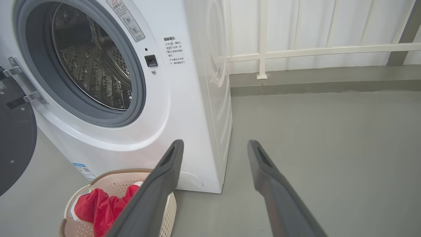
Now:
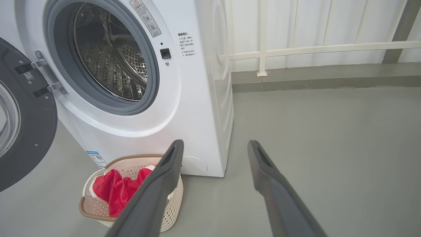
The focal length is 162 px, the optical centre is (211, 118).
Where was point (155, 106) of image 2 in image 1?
[143, 119]
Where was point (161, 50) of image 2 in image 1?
[146, 57]
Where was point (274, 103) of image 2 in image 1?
[275, 108]
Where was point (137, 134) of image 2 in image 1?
[125, 148]
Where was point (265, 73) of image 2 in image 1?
[266, 76]
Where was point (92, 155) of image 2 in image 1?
[79, 168]
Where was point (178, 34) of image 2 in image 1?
[164, 39]
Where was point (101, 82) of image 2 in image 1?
[87, 89]
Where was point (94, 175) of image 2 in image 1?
[77, 193]
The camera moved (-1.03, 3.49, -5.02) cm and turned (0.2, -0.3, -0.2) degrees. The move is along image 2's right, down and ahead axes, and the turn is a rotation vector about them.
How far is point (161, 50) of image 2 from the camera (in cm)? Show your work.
In image 1: (146, 57)
Lens distortion: small
With the camera's turn undone = (146, 57) rotated by (-0.2, 0.3, 0.2) degrees = (147, 58)
Shift in x = 147 - 161 = -14 px
Pixels from centre = 147 - 211 = -64 px
Depth = (focal length * move right - pixels from centre * move ahead) / shift = (162 * (-1.03) - (-64) * (-5.02)) / (-14) = (-166.86 - 321.28) / (-14) = -488.14 / (-14) = 34.9 cm
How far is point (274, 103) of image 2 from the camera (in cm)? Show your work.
In image 1: (275, 108)
Lens distortion: small
With the camera's turn undone = (275, 108) rotated by (-0.2, 0.3, 0.2) degrees = (276, 109)
Shift in y = 109 - 103 = 6 px, too small to triangulate
Depth by eye: about 92.1 cm
